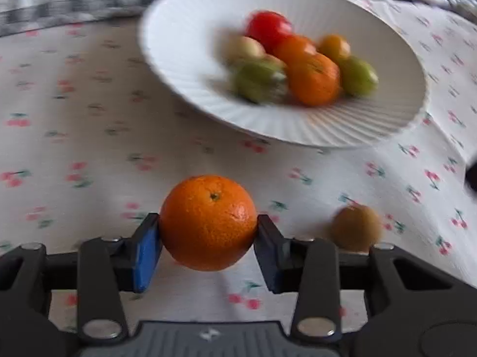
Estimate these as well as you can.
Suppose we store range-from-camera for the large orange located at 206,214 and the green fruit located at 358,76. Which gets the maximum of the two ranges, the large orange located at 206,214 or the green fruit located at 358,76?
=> The green fruit
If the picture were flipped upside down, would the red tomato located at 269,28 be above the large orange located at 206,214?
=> No
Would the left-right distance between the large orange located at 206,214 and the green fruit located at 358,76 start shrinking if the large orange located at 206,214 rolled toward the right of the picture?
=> Yes
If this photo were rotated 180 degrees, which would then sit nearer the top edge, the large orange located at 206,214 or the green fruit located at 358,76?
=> The large orange
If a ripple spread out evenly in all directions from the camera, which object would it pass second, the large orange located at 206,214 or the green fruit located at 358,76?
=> The green fruit
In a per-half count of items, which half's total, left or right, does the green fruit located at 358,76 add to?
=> Right
